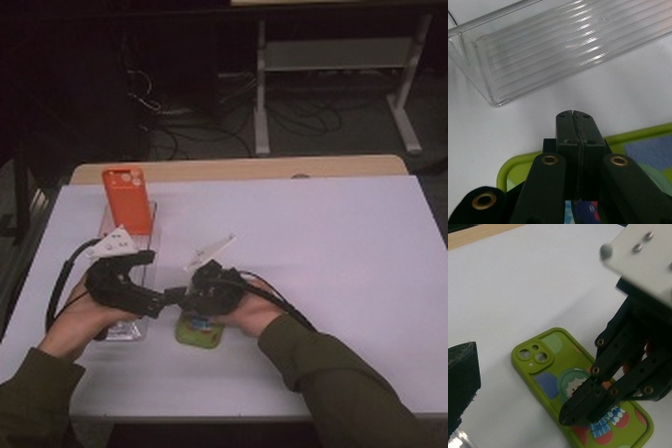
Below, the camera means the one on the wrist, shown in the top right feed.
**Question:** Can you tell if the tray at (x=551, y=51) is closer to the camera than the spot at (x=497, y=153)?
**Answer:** no

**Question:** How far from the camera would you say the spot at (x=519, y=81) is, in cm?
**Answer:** 17.3 cm

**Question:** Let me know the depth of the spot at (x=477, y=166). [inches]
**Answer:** 5.6 in

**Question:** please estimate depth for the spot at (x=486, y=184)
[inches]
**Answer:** 5.3 in

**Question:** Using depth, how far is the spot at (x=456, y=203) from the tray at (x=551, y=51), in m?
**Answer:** 0.141 m

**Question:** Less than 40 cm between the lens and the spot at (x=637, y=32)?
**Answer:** yes

